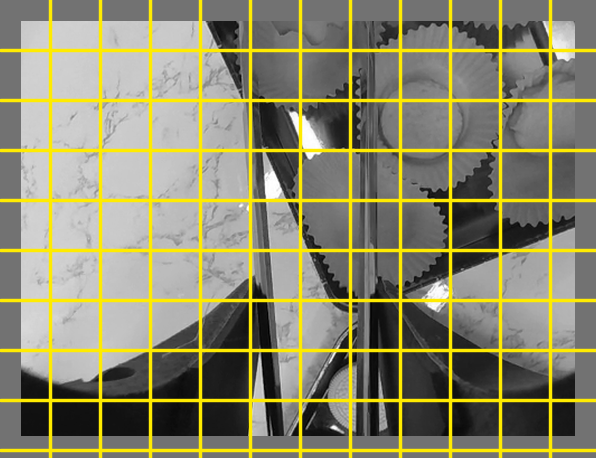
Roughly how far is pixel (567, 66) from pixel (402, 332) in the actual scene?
0.177 m
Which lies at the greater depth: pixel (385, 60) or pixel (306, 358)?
pixel (306, 358)
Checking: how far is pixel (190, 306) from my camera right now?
0.284 m
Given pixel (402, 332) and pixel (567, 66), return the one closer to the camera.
pixel (402, 332)
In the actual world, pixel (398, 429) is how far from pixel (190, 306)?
0.204 m
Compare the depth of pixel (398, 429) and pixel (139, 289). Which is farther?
pixel (139, 289)
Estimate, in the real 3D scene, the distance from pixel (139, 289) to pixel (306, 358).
0.118 m
